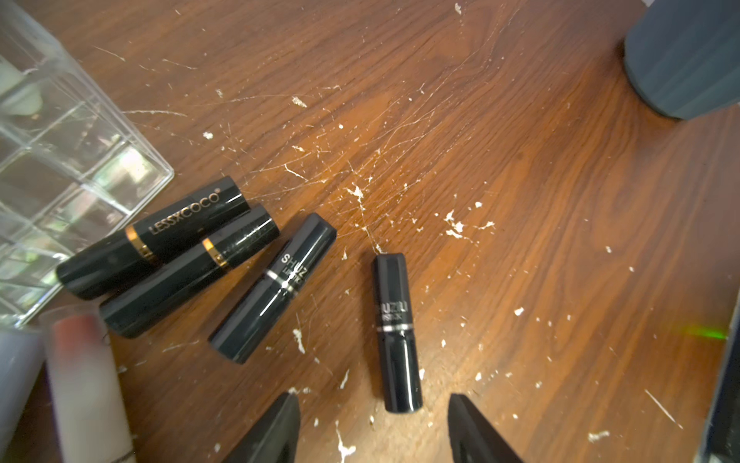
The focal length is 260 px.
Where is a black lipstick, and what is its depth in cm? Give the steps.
Position in the image: (255, 314)
Opposite edges: (261, 277), (290, 301)
Span in pixels = sqrt((290 - 261)^2 + (301 - 277)^2) = 38 px
Physical span: about 1.7 cm
Distance from the camera = focal length * physical span / span in pixels = 260 * 1.7 / 38 = 11.6 cm
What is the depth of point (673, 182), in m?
0.243
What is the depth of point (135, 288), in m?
0.114
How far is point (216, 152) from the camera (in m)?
0.153
